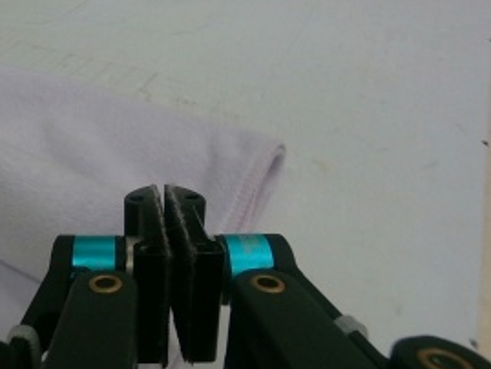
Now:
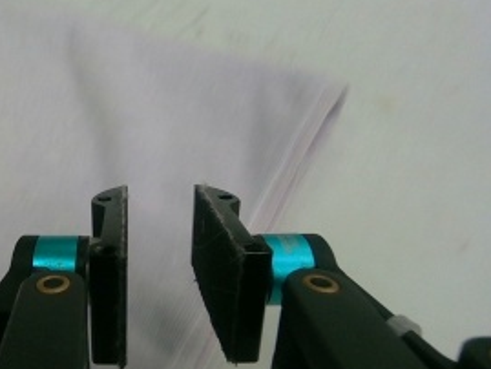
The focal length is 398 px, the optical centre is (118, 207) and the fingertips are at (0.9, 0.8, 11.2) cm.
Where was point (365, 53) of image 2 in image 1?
[302, 114]
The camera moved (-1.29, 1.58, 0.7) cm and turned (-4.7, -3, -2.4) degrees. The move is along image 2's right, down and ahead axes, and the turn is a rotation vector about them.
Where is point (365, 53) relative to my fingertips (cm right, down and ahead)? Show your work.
In image 1: (302, 114)
Lens distortion: small
Without the rotation = (302, 114) rotated by (4.7, 3, 2.4) degrees = (337, 85)
Shift in y = 85 - 53 = 32 px
Pixels from centre = 85 - 207 = -122 px
Depth = (focal length * move down - pixels from centre * move ahead) / shift = (398 * 1.58 - (-122) * 0.7) / 32 = (628.84 - (-85.4)) / 32 = 714.24 / 32 = 22.3 cm
Right of the camera: about 14.0 cm
Down from the camera: about -8.7 cm
Offset = (right, down, depth) - fingertips = (14.0, -8.7, 22.3) - (0.9, 0.8, 11.2) = (13.1, -9.5, 11.1) cm
Would the fingertips close on that exact spot? no
